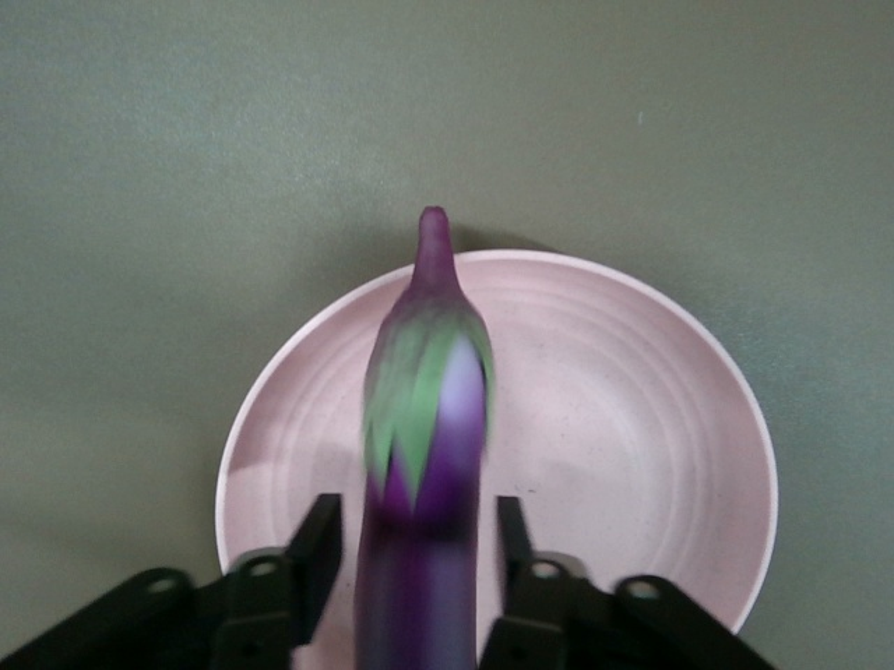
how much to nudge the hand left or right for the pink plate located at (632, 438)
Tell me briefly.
Roughly 8.0 centimetres to the right for the pink plate located at (632, 438).
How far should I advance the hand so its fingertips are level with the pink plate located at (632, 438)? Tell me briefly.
I'd say 4.8 centimetres.
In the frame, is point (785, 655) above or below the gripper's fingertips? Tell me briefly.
In the frame, point (785, 655) is below the gripper's fingertips.
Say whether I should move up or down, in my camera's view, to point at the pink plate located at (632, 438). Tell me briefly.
That's a move up.
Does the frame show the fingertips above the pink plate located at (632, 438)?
No.
